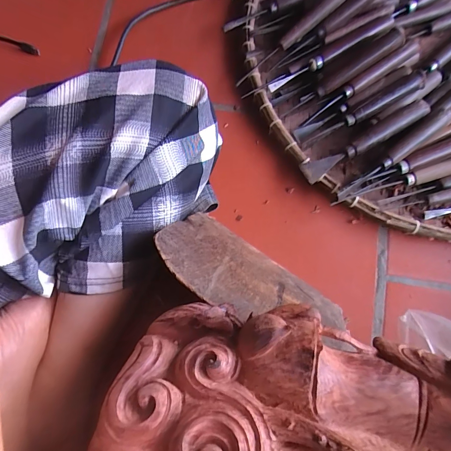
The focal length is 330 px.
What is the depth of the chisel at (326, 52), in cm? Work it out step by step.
Endpoints: (268, 89), (393, 17)
Actual span ≈ 18.4 cm
Span in the image = sqrt((393 - 268)^2 + (89 - 17)^2) = 144 px
Depth = focal length * actual span / span in the image = 330 * 18.4 / 144 = 42.2 cm
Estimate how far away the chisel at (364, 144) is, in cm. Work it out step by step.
Endpoints: (304, 176), (429, 107)
Actual span ≈ 17.6 cm
Span in the image = sqrt((429 - 304)^2 + (176 - 107)^2) = 143 px
Depth = focal length * actual span / span in the image = 330 * 17.6 / 143 = 40.6 cm
